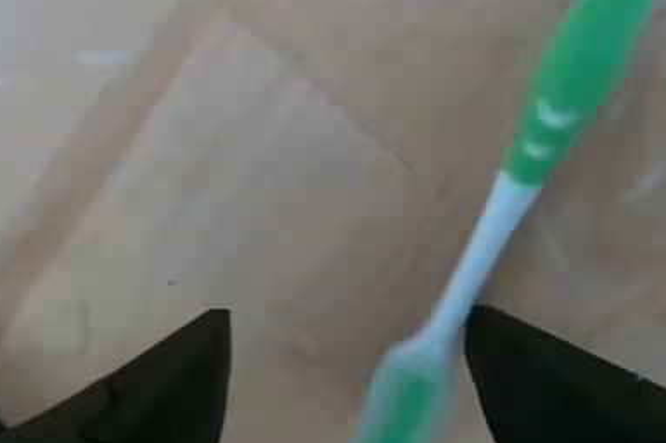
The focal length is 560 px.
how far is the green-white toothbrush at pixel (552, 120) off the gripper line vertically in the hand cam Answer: Up 3.9cm
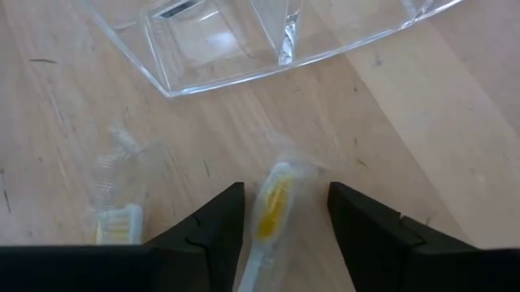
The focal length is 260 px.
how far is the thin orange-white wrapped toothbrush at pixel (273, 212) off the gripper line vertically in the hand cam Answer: Down 0.7cm
